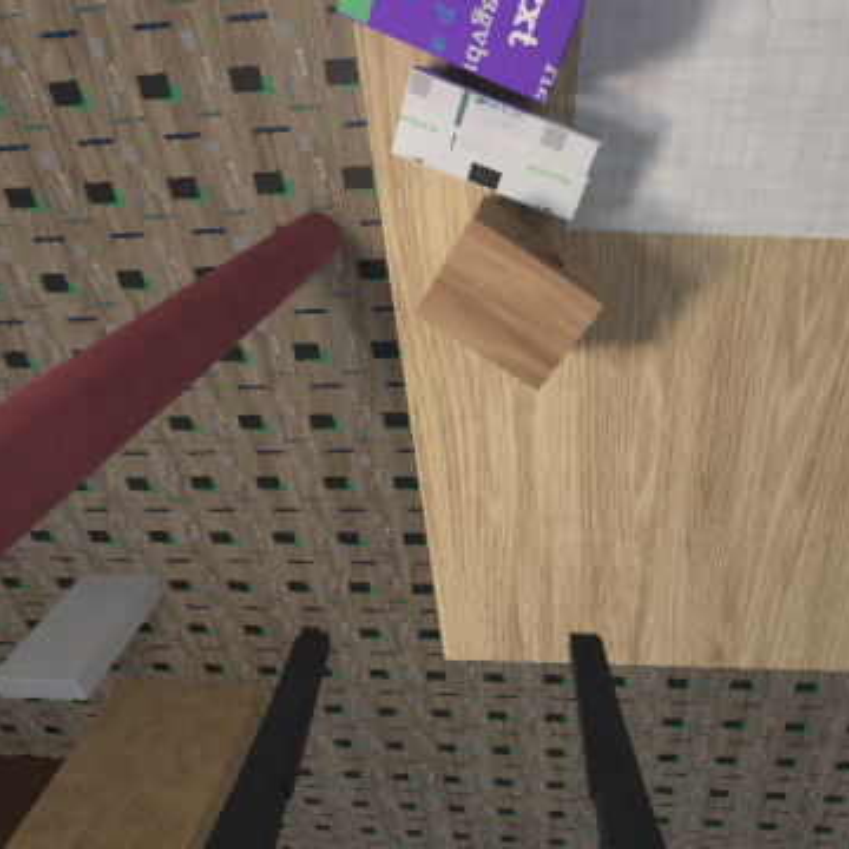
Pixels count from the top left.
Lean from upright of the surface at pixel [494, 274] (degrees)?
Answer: 90
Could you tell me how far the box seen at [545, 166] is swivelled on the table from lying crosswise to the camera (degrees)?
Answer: 16
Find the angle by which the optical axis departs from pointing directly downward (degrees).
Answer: 32
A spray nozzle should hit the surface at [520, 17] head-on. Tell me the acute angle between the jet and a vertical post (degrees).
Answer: 0
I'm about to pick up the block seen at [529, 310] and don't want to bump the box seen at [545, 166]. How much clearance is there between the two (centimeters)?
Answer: 0.7
